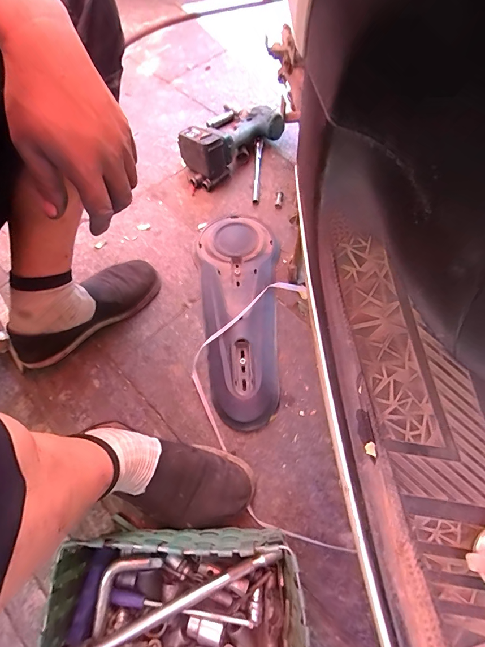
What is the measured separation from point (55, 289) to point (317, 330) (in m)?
0.411

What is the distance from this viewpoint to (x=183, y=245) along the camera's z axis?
0.699m

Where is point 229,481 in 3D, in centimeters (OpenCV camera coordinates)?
(-1.8, 21.9, 46.2)

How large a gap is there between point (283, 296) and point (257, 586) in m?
0.447

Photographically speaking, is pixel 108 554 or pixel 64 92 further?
pixel 108 554

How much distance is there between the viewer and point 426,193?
0.709 ft

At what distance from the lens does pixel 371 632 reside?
431 millimetres

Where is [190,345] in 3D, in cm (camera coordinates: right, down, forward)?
(-9.4, 4.0, 60.1)

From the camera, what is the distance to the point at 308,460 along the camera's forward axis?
0.514 metres

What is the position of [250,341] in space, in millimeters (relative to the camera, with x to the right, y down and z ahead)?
(13, 30, 568)

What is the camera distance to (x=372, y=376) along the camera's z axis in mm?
251

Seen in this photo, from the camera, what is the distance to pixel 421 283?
0.815 feet

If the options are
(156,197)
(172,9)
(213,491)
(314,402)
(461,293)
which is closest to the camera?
(461,293)

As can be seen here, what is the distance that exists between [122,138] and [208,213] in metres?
0.419

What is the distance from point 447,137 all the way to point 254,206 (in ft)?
1.989

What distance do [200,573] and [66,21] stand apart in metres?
0.592

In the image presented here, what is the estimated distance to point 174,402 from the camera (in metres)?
0.554

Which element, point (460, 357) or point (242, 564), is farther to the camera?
point (242, 564)

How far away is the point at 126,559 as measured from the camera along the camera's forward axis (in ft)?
1.368

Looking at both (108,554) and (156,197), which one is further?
(156,197)

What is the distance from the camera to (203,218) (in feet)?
2.388

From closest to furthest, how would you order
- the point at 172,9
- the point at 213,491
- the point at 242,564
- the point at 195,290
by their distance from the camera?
the point at 242,564, the point at 213,491, the point at 195,290, the point at 172,9

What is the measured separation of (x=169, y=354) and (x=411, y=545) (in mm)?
449
